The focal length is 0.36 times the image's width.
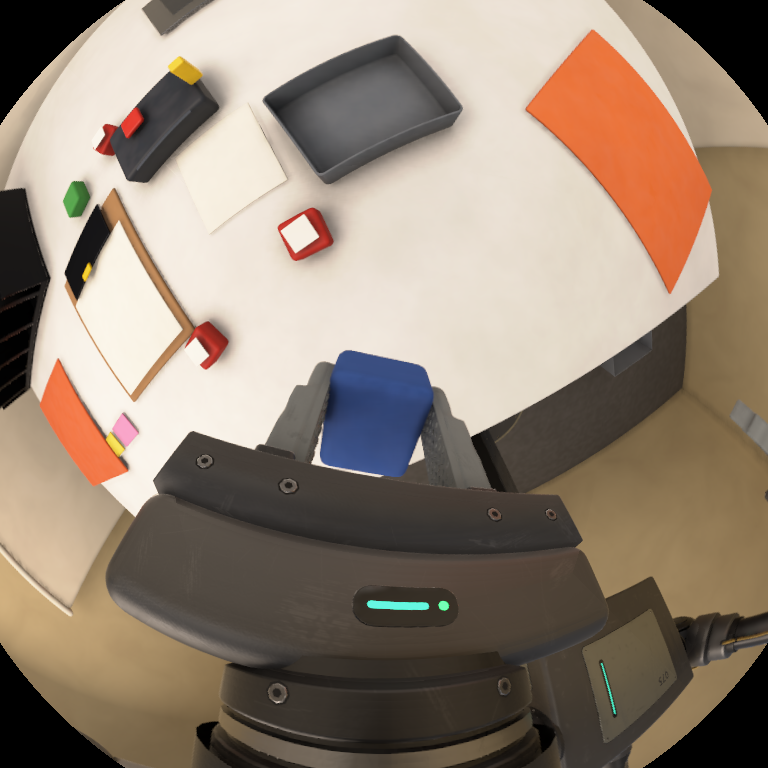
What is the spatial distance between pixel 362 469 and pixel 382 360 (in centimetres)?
6.0

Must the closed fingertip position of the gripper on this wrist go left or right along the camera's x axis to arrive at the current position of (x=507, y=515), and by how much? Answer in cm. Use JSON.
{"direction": "right", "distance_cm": 3.5}

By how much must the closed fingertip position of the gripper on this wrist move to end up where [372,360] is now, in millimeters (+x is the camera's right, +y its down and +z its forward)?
(-3, -15, -12)

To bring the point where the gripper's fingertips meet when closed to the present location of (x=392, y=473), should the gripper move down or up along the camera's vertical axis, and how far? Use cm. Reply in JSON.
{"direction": "down", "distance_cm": 4.6}

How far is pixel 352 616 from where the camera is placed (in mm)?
34

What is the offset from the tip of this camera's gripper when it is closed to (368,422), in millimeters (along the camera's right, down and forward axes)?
(-4, 15, -21)

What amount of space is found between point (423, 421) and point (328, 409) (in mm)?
46

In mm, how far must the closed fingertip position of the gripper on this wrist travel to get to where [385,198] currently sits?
257

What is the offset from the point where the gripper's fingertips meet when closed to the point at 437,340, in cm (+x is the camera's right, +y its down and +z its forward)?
(7.5, -6.2, 21.5)

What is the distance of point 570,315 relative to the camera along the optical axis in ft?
1.136

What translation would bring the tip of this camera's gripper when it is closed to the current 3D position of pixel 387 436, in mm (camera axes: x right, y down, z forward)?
(5, 22, -17)

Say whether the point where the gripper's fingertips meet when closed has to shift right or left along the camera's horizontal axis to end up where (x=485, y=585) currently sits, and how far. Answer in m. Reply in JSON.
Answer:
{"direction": "right", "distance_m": 0.023}

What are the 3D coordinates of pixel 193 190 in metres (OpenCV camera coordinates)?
(-0.259, -0.263, 0.251)

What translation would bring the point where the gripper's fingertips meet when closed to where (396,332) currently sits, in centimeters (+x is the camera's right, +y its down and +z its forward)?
(1.9, -7.1, 20.9)

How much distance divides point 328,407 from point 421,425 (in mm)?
46

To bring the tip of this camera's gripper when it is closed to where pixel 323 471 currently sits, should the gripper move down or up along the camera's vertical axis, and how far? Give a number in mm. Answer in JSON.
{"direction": "down", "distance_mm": 17}

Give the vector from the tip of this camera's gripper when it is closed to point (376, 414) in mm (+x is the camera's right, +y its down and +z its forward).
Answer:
(0, 11, -23)

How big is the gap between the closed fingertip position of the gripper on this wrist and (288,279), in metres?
0.250

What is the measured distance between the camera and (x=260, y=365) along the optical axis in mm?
380

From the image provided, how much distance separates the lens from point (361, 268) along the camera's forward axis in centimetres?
32.2
